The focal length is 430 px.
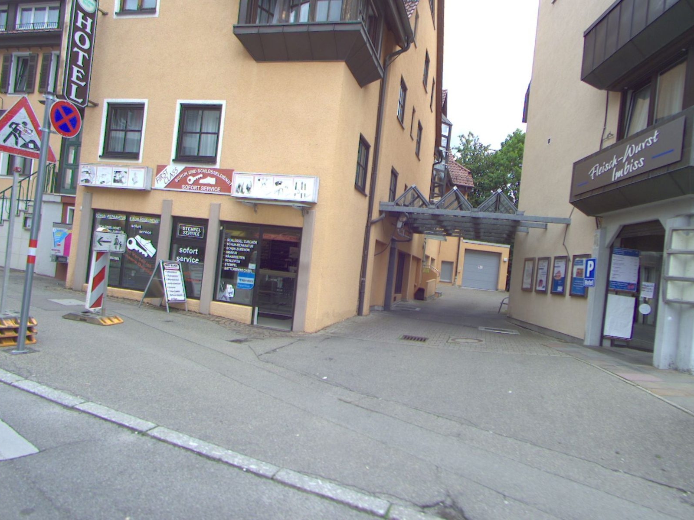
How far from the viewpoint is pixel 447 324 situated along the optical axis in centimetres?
1131

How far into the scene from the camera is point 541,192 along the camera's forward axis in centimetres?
1247

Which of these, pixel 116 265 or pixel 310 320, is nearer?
pixel 310 320

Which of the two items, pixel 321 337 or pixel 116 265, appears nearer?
pixel 321 337

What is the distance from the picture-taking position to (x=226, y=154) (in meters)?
9.60

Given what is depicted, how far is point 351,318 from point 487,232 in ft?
21.3

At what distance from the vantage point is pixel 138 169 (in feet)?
33.0

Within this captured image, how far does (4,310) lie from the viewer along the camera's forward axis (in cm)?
742

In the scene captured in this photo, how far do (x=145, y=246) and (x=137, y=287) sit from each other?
0.95 m

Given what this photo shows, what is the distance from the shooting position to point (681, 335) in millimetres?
6640

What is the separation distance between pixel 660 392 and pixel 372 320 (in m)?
6.61

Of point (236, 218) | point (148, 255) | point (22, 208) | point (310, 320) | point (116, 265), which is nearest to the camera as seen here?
point (310, 320)

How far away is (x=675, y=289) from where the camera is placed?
21.9ft

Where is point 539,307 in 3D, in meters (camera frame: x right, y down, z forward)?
(5.44, 1.27, 11.76)

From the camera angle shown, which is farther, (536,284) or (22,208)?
(22,208)

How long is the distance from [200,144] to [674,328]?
9896 millimetres

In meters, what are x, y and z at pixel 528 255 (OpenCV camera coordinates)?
(5.59, -0.13, 12.93)

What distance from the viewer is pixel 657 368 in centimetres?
661

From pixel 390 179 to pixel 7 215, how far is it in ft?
44.3

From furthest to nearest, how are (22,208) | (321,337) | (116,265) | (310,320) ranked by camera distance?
1. (22,208)
2. (116,265)
3. (310,320)
4. (321,337)

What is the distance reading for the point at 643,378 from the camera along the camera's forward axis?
19.6 feet

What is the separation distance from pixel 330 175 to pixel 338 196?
1.80 ft

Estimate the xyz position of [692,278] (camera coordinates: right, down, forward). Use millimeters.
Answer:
(5434, 280, 6434)
